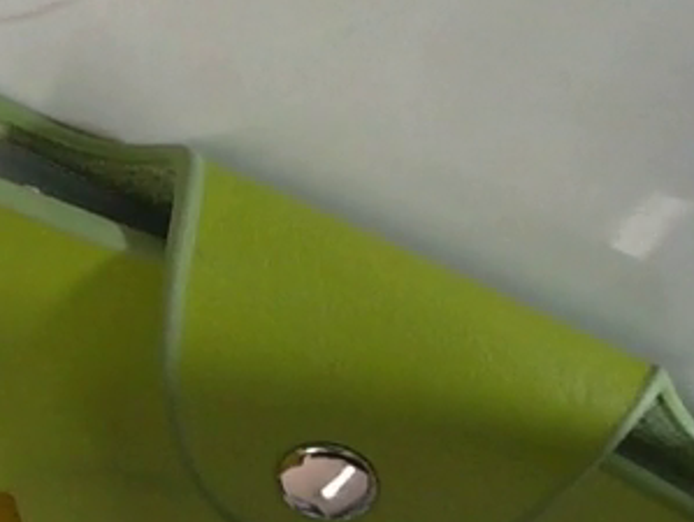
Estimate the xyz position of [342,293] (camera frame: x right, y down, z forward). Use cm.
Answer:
(0.0, 0.3, 8.1)

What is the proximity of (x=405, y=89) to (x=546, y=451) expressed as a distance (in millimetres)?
36

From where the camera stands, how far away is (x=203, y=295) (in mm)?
83

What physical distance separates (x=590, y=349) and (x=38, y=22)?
0.199 feet

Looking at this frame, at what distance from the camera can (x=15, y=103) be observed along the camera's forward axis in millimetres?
95

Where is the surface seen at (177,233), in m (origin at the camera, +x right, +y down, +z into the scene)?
(-0.015, -0.003, 0.082)

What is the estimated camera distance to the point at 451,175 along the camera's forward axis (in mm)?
86

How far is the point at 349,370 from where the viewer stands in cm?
8.3

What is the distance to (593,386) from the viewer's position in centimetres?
8.2

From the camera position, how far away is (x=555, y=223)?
8.6 centimetres

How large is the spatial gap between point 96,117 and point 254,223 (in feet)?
0.077

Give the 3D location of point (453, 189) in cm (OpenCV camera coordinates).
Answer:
(1.0, -0.7, 8.7)

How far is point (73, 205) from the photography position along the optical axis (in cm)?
9.5

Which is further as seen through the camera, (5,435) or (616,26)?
(5,435)

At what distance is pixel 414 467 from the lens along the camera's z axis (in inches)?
3.44

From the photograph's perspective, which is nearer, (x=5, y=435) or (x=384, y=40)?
(x=384, y=40)

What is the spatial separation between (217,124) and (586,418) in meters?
0.045

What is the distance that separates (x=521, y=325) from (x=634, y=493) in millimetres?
20

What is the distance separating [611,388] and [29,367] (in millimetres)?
57

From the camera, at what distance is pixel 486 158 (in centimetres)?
8.4
